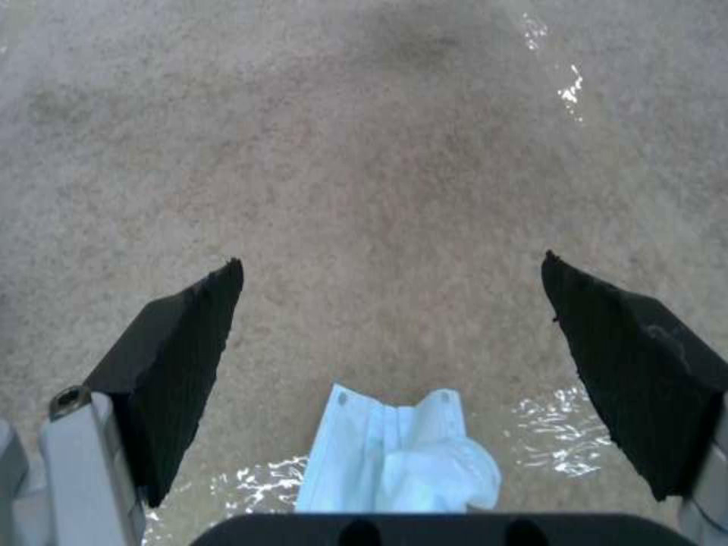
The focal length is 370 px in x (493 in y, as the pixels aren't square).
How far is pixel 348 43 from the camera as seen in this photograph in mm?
447

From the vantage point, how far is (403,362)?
0.875 feet

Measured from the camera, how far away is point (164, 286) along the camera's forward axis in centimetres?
29.4

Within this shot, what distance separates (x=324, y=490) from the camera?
211 mm

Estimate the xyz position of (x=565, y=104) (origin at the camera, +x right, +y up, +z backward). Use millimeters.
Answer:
(219, 138, -400)

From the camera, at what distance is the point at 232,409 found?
25.0 centimetres

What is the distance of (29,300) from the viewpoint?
28.2 cm

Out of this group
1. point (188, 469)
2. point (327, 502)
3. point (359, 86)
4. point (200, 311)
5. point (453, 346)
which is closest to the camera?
point (200, 311)

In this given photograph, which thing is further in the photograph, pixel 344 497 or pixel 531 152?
pixel 531 152

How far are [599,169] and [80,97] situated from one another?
54.3cm

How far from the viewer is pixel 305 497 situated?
0.210m

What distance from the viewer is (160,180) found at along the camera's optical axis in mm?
347

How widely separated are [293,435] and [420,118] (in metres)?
0.271

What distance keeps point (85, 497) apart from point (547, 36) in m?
0.546

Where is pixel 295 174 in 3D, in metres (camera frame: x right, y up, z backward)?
(-0.066, 0.070, -0.352)

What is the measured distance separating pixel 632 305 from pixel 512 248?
23.3 centimetres

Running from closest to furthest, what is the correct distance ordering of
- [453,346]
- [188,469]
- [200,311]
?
[200,311] < [188,469] < [453,346]

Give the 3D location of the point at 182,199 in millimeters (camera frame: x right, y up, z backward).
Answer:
(-167, 50, -336)

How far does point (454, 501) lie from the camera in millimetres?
194

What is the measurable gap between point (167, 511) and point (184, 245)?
0.526 ft

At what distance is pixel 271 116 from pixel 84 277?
20.3 cm

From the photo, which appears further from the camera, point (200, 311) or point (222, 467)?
point (222, 467)

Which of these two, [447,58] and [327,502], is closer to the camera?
[327,502]
